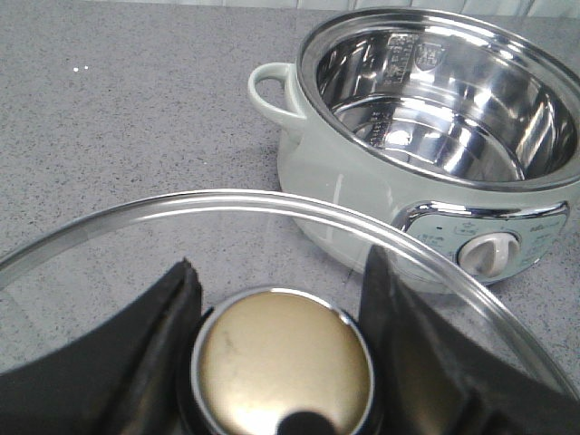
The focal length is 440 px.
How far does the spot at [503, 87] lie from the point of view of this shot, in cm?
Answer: 41.2 centimeters
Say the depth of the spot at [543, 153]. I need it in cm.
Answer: 36.8 centimeters
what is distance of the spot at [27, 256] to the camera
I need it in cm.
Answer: 15.2 centimeters
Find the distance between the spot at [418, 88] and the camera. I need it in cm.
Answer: 45.0 centimeters
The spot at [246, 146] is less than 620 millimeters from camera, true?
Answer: yep
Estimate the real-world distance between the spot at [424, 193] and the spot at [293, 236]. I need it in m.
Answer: 0.145 meters
